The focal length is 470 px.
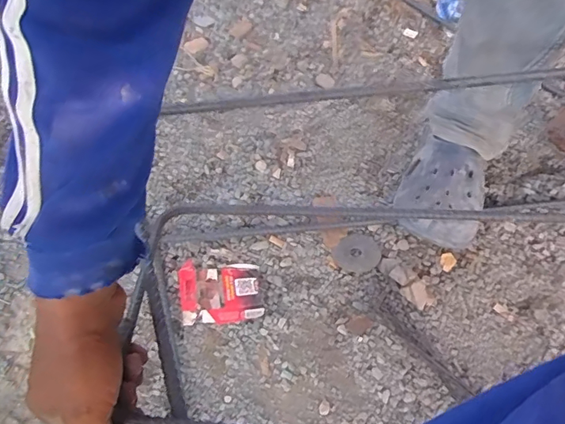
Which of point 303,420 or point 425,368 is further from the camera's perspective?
point 425,368

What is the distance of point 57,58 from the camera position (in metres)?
0.219

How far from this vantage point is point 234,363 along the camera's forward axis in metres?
0.596

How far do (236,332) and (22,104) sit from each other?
1.473 feet

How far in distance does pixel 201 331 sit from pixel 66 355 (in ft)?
1.181

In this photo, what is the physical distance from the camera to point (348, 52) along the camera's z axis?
0.912 m

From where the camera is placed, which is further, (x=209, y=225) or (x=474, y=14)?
(x=209, y=225)

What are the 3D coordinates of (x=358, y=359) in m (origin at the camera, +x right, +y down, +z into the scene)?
(0.096, 0.192, 0.623)

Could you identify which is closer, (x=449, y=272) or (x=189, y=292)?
(x=189, y=292)

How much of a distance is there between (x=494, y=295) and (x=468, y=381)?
133 mm

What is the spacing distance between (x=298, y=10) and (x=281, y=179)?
16.30 inches

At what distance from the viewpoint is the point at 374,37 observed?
0.947 metres

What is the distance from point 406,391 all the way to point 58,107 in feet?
1.787

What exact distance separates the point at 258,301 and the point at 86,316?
0.388 meters

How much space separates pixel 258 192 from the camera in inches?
28.60

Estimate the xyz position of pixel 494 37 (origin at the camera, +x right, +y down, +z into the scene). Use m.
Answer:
(0.235, -0.196, 0.586)

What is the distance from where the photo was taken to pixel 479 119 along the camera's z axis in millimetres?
689

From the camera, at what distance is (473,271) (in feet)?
2.326

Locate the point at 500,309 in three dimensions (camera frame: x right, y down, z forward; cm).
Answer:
(29.1, 13.4, 68.4)

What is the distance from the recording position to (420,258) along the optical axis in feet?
2.330

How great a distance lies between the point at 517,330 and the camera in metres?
0.675

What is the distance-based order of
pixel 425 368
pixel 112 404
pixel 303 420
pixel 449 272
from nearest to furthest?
pixel 112 404
pixel 303 420
pixel 425 368
pixel 449 272

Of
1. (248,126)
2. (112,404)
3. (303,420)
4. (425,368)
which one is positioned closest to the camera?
(112,404)
